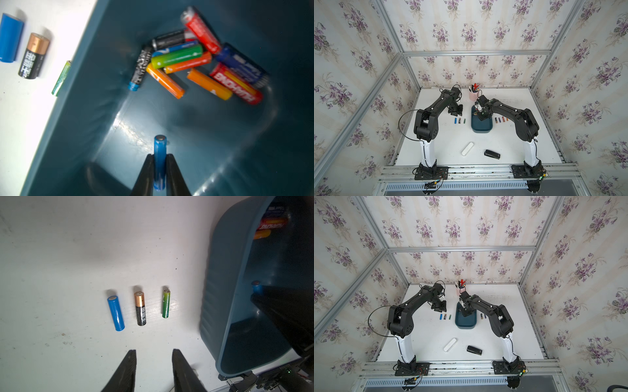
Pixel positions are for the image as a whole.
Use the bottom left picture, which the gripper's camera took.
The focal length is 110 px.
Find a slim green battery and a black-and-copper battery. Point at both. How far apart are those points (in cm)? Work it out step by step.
Slim green battery: pixel (165, 304), depth ≈ 16.5 cm
Black-and-copper battery: pixel (141, 309), depth ≈ 15.3 cm
Gap in the image plane ≈ 3.6 cm
Depth gap = 16.5 - 15.3 = 1.2 cm
Total distance = sqrt(gap in the image plane^2 + depth gap^2) = sqrt(3.6^2 + 1.2^2) = 3.8 cm
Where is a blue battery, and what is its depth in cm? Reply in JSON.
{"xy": [115, 313], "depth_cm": 14.7}
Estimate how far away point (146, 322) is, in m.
0.181
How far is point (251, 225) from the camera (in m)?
0.090
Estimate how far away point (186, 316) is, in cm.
19.6
